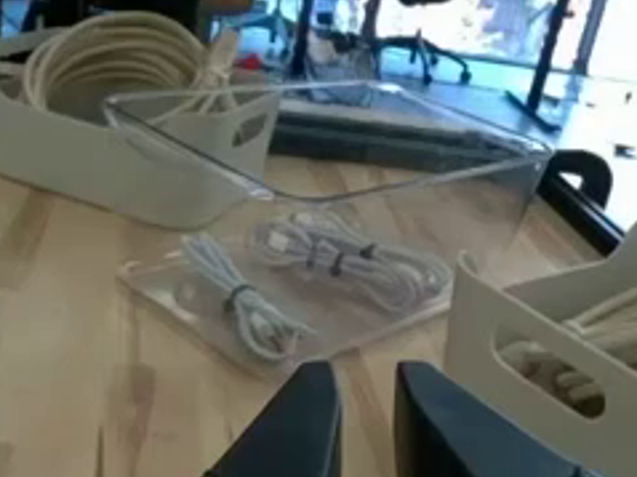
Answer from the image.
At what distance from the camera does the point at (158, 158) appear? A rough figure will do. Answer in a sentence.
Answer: Seen from the camera, the point at (158, 158) lies at a depth of 20 in.
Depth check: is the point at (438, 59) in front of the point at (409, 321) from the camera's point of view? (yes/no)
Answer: No
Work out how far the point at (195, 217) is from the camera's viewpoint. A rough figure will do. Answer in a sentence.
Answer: The estimated depth of the point at (195, 217) from the camera is 22 in.
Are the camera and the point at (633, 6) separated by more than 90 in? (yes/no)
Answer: Yes
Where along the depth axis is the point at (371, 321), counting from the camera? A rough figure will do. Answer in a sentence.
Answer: Relative to the camera, the point at (371, 321) sits at a depth of 19 in.
